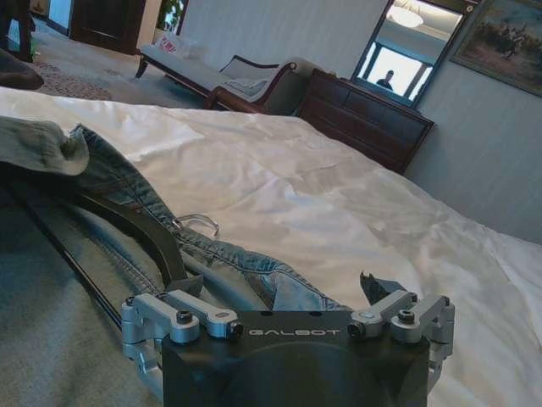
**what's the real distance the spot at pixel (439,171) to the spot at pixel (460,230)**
About 2179 mm.

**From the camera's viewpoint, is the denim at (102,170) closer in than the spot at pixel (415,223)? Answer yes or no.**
Yes.

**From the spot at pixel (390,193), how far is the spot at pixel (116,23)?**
About 4682 mm.

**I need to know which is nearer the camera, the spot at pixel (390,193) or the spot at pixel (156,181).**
The spot at pixel (156,181).

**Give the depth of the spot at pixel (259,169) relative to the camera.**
About 773 mm.

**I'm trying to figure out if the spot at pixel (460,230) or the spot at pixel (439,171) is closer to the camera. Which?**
The spot at pixel (460,230).

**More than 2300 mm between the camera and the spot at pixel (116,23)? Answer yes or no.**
Yes.

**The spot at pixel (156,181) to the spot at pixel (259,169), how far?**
About 254 mm.

